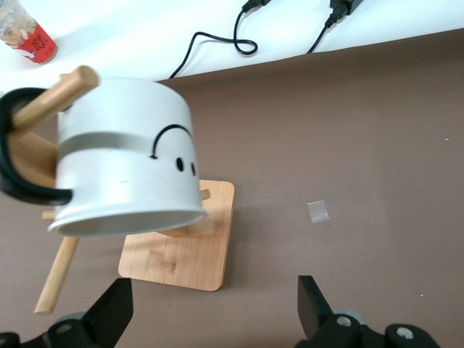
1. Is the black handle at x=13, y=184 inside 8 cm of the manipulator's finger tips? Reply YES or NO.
NO
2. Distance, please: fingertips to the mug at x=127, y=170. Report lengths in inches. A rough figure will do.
3 in
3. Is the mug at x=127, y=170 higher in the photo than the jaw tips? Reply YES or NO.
YES
